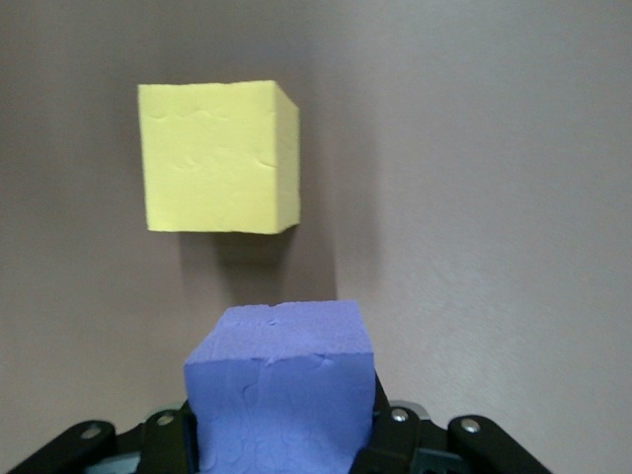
### Please tell me the depth of the purple cube at (281,389) as seen from the camera. Reply in plain English.
Around 11.5 centimeters.

### Depth of the spot at (371,151) from the viewer? Reply in plain English.
21.1 centimeters, roughly.

### hey which is further back, the spot at (600,205) or the spot at (277,148)
Reply in plain English.
It's the spot at (600,205).

### How far is the purple cube at (281,389) to the spot at (266,160)? Reply in plain English.
9.0 centimeters

